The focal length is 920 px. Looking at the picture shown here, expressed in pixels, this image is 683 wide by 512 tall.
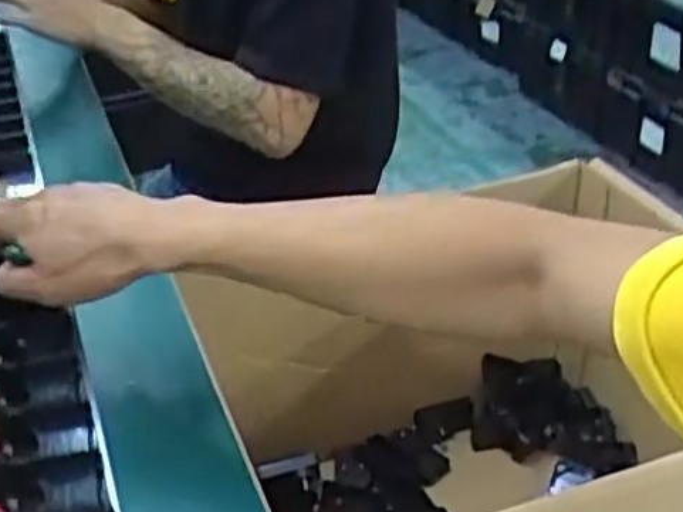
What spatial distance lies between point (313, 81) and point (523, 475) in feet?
1.656

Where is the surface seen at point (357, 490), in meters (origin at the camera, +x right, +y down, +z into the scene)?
(0.017, 0.257, 1.017)

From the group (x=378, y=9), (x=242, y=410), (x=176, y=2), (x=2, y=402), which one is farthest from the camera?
(x=176, y=2)

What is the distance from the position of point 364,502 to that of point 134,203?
21.81 inches

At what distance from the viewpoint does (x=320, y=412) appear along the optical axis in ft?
3.432

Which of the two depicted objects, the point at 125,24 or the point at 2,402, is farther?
the point at 125,24

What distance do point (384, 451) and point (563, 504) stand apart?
46.6 cm

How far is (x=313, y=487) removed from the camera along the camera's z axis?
3.324 feet

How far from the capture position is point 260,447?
103.8 centimetres

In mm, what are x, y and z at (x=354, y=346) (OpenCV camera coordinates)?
(14, 99, 1010)

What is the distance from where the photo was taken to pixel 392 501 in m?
1.024

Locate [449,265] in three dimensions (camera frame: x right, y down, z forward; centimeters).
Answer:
(5.9, 0.5, 51.3)

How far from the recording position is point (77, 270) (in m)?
0.559

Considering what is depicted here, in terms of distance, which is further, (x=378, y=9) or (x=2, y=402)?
(x=378, y=9)

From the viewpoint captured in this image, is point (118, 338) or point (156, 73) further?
point (156, 73)

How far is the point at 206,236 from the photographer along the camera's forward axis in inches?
21.44

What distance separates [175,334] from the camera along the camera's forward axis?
65.2 cm

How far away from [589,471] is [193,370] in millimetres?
564

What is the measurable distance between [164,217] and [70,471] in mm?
162

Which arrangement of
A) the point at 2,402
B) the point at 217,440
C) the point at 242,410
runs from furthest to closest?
1. the point at 242,410
2. the point at 217,440
3. the point at 2,402

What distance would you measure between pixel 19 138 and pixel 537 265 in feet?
1.760

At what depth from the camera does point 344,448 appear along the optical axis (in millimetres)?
1082

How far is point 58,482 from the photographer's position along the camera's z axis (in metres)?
0.484
